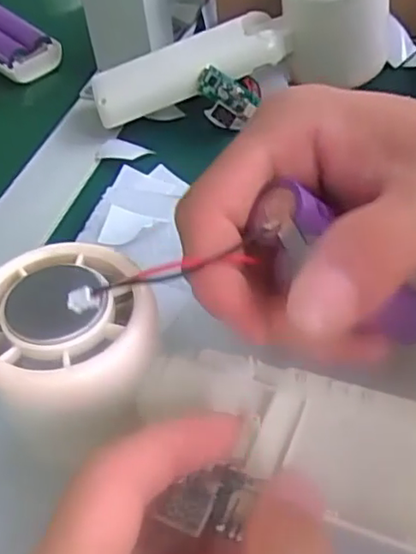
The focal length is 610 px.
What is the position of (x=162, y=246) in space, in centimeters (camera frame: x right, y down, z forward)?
(-2.0, -1.3, 27.0)

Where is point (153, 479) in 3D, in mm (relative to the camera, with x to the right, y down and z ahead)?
(-12, 46, 133)

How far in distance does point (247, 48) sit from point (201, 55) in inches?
1.00

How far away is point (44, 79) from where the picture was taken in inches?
16.53

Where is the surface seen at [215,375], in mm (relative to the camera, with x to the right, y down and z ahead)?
(2, 30, 184)

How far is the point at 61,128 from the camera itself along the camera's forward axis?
358mm

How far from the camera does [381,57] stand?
0.392 m

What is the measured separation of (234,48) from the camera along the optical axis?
338 millimetres

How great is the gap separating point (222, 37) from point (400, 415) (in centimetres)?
24.7

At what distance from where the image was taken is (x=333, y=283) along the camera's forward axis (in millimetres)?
136

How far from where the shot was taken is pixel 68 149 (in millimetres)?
349

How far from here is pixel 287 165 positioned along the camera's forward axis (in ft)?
0.546

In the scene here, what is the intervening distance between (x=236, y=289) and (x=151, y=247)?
4.70 inches

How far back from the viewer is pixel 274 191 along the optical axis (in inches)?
6.57

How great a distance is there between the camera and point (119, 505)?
0.123m

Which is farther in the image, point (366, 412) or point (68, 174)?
point (68, 174)

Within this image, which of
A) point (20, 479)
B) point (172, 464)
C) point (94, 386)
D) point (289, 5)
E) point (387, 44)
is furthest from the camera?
point (387, 44)

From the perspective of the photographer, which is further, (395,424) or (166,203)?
(166,203)

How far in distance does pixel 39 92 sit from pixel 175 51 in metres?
0.121

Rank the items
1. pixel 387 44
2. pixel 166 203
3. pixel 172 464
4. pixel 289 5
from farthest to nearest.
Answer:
1. pixel 387 44
2. pixel 289 5
3. pixel 166 203
4. pixel 172 464

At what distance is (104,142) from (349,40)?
0.509 ft

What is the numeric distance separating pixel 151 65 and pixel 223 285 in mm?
231

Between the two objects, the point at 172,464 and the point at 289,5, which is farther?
the point at 289,5
